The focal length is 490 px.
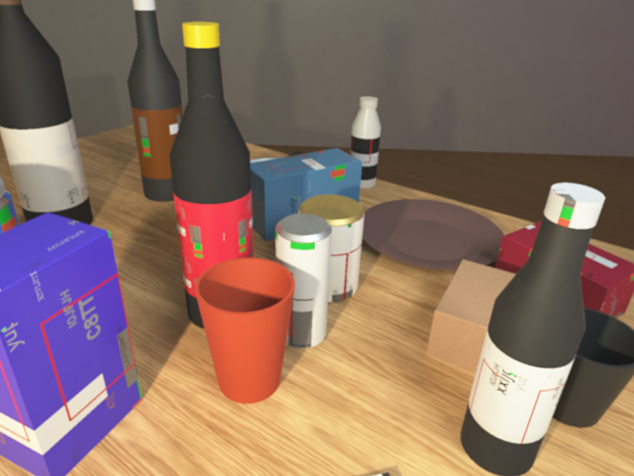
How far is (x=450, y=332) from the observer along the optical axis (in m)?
0.48

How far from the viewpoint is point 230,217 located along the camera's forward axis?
46.5 cm

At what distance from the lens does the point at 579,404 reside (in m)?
0.41

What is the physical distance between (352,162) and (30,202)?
450 millimetres

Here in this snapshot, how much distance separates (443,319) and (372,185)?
0.44m

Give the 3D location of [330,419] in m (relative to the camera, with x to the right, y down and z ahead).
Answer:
(0.012, 0.159, 0.430)

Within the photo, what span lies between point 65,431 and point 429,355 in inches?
13.20

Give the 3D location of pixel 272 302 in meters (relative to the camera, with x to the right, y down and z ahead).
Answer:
(-0.041, 0.060, 0.455)

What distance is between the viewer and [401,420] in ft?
1.42

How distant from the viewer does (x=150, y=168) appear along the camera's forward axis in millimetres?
769

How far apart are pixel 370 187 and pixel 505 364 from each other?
56.3cm

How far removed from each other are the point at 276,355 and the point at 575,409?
0.26 metres

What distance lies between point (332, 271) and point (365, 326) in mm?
70

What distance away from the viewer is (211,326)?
1.296 ft

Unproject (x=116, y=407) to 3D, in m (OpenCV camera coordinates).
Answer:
(-0.168, 0.141, 0.409)

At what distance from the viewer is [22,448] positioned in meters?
0.36

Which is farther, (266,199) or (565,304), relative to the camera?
(266,199)

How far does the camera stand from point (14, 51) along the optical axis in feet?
1.87

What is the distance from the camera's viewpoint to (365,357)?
498 millimetres
